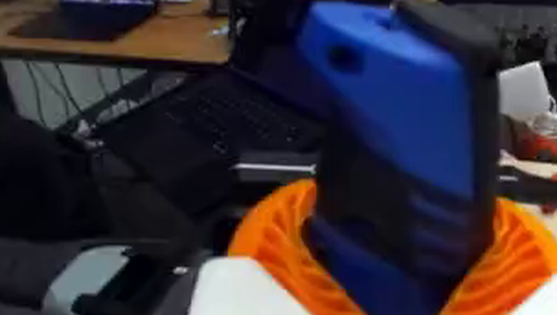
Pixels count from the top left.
line length the screwdriver at 403,105 to the point at 357,199 (meters): 0.028
estimated depth of the point at 357,199 (meters): 0.164
depth at the screwdriver at 403,105 (meters): 0.148
camera depth of the point at 272,131 (meters): 0.998
